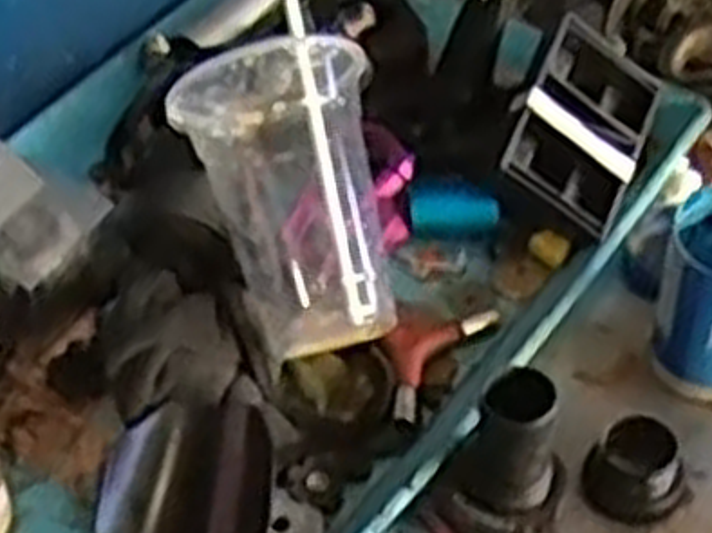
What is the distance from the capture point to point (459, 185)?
72.5 cm

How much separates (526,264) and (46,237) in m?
0.235

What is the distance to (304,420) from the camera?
64.7 cm

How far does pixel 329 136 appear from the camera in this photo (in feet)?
2.181

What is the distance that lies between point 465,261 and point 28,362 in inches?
8.60

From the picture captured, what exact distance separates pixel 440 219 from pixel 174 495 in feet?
0.674

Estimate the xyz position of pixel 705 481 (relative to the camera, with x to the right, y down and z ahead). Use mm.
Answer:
(156, 96, 640)

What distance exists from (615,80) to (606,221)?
8.0 cm

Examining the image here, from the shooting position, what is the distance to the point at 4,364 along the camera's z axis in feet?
2.233

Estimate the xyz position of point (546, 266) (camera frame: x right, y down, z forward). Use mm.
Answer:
(95, 0, 720)

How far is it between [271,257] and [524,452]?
148mm

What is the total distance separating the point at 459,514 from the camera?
0.610 m

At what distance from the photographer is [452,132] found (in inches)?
29.24

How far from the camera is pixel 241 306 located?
66.8 cm

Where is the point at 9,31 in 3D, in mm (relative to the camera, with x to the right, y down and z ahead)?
(-174, -118, 730)

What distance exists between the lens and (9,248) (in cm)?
66.8

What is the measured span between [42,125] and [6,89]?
0.096ft

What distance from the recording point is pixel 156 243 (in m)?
0.698
